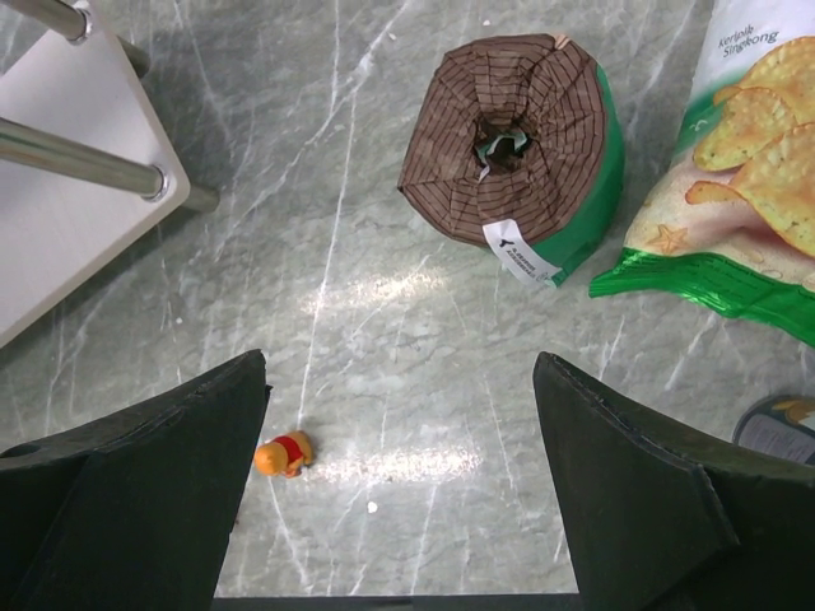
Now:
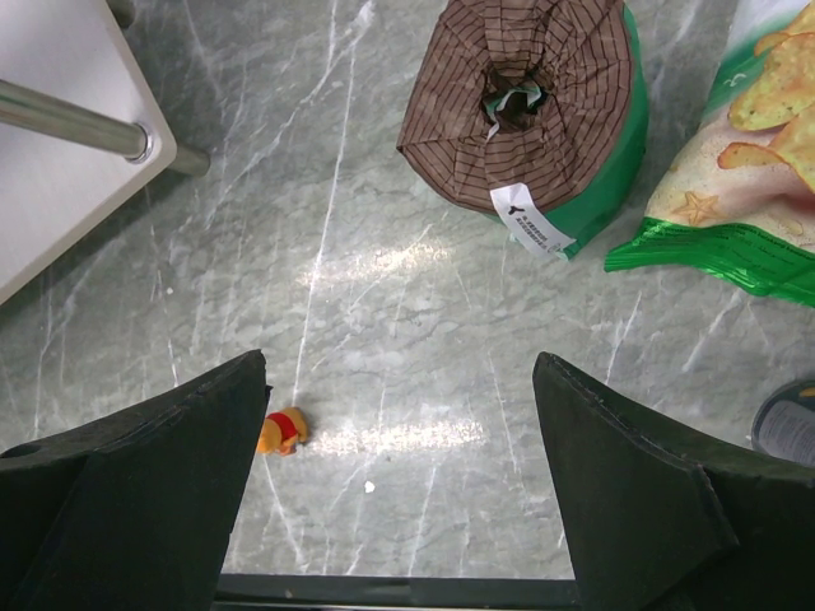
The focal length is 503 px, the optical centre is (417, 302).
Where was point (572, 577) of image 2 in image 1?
[571, 586]
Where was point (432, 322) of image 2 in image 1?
[430, 347]
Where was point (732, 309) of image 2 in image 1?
[709, 331]
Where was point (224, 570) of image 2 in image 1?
[229, 593]
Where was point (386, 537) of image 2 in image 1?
[389, 556]
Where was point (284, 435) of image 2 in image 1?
[290, 458]
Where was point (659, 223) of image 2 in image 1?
[636, 253]
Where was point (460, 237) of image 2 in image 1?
[455, 267]
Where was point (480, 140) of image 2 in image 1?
[473, 181]
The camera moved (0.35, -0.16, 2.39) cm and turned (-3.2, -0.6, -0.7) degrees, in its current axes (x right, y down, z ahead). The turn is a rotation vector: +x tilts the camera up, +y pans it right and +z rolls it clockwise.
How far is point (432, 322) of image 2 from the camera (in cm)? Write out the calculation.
In image 1: (430, 347)
Lens distortion: small
With the camera's turn undone = (430, 347) rotated by (3.2, 0.6, 0.7) degrees = (435, 319)
Shift in x = 435 - 432 = 3 px, too small to triangulate
Estimated depth ≈ 37.2 cm
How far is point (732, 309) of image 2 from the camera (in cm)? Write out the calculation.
In image 1: (709, 331)
Lens distortion: small
With the camera's turn undone = (709, 331) rotated by (3.2, 0.6, 0.7) degrees = (715, 307)
Shift in x = 715 - 732 = -17 px
Pixels from centre = 715 - 417 = 298 px
Depth = (focal length × move right - pixels from centre × move ahead) / shift = (503 × 0.35 - 298 × 2.39) / (-17) = (176.05 - 712.22) / (-17) = -536.17 / (-17) = 31.5 cm
